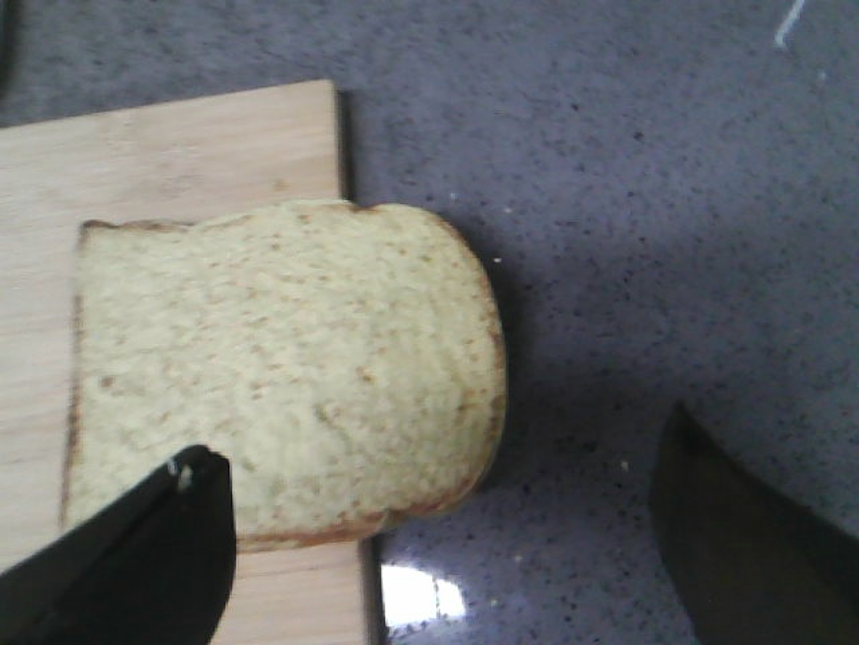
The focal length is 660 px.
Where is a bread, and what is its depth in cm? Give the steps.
Location: (314, 341)
Endpoints: (75, 363), (505, 387)
Size in the image = √((505 − 75)² + (387 − 363)²) = 431 px
Physical size ≈ 15.5 cm
Depth = focal length × physical size / size in the image = 660 × 15.5 / 431 = 23.7 cm
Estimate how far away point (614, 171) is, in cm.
26.0
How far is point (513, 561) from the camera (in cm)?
23.0
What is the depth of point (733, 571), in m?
0.09
